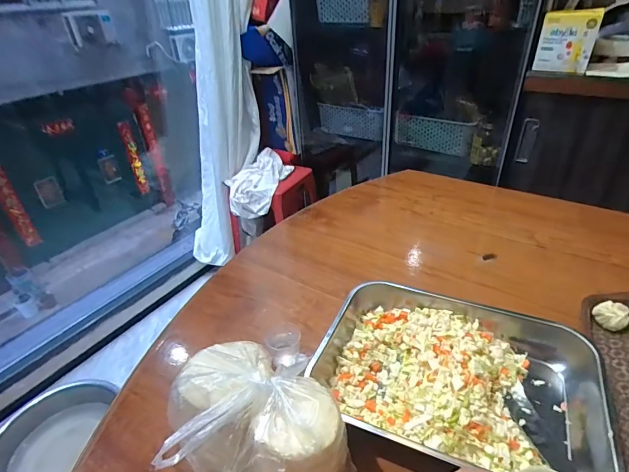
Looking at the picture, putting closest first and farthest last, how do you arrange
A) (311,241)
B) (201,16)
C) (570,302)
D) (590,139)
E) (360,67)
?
(570,302) → (311,241) → (590,139) → (201,16) → (360,67)

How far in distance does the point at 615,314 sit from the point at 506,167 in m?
1.057

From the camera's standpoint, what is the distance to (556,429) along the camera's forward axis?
331mm

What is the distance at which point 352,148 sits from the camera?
7.133ft

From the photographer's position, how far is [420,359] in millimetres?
386

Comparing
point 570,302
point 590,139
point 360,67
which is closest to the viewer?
point 570,302

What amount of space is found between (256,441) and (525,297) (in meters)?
0.393

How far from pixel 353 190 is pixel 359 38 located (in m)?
1.474

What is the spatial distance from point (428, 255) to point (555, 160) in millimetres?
1003

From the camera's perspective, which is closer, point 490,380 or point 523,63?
point 490,380

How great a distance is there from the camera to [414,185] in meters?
0.747

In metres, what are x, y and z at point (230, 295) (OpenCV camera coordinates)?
(-0.109, 0.078, 0.498)

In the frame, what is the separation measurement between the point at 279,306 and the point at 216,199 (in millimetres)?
1425

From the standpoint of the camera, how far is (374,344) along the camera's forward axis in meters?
0.409

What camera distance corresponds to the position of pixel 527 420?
32.7cm

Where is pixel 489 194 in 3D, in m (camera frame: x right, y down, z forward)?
(0.333, -0.078, 0.704)

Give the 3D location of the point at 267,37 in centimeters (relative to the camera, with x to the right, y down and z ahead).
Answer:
(-19.5, -83.1, 161.1)

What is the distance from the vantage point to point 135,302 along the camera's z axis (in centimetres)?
169.3

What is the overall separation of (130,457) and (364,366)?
0.755 ft

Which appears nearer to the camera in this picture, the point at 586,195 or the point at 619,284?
the point at 619,284

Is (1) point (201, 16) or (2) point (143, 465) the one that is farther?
(1) point (201, 16)

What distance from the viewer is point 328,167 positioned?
2.177 m

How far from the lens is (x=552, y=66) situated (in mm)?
1132
